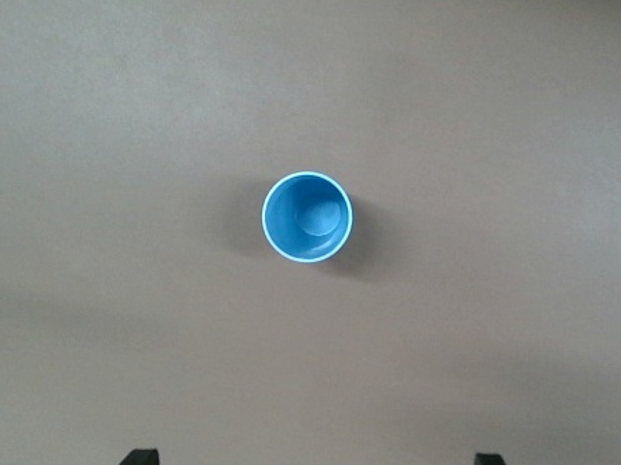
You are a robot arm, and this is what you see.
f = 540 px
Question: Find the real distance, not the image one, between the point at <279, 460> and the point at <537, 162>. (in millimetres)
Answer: 433

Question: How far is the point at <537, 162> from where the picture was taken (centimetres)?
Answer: 54.5

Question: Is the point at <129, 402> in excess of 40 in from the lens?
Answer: no

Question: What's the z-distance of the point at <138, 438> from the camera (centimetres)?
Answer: 60.9

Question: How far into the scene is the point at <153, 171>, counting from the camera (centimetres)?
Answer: 58.8

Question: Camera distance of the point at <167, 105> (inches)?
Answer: 22.9

